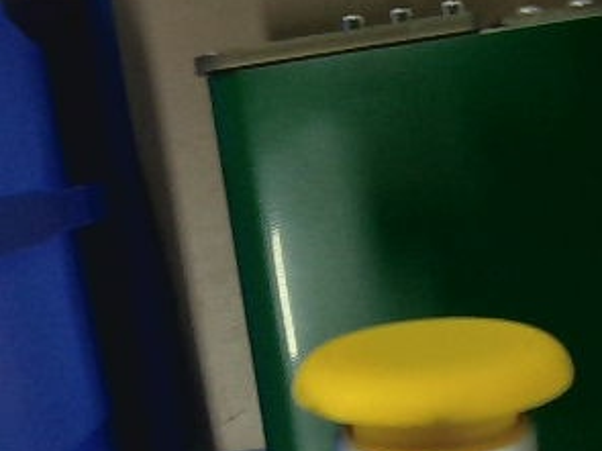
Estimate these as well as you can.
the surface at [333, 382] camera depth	0.137 m
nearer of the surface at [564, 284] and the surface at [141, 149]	the surface at [564, 284]
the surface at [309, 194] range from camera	0.277 m
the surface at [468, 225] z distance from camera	0.272 m
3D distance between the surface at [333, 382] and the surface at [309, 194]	0.144 m
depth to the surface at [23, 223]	0.284 m
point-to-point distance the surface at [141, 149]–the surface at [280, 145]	0.091 m
